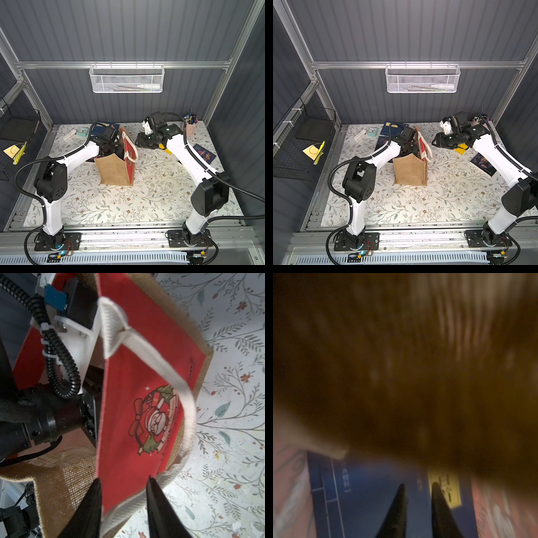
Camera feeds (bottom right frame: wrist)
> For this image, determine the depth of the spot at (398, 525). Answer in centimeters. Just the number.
6.4
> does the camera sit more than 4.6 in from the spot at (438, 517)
no
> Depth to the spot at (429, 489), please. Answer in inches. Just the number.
6.0
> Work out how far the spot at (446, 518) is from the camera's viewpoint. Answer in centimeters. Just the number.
6.4
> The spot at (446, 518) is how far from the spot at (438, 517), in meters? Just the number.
0.004
